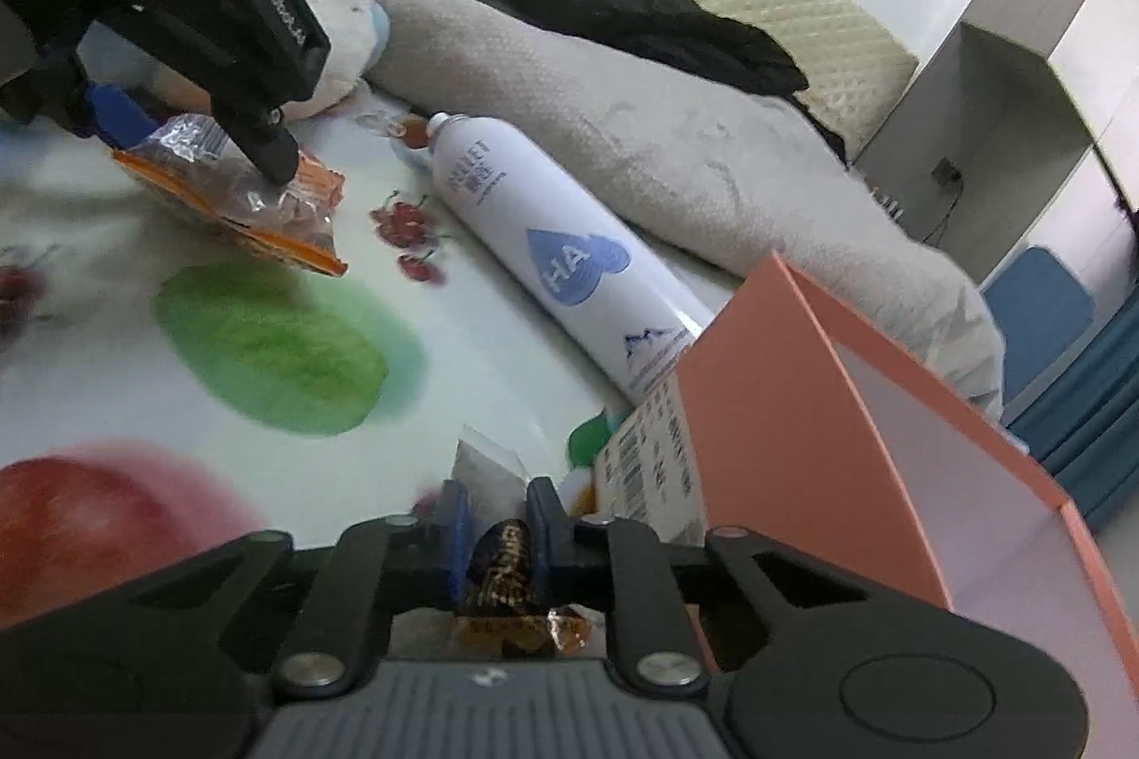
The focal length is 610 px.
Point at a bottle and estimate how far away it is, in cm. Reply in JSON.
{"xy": [571, 253], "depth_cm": 29.2}
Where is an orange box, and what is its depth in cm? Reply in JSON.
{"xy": [794, 423], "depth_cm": 14.6}
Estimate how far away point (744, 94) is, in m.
0.643
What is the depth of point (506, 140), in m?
0.320
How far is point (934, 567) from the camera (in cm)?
8.4
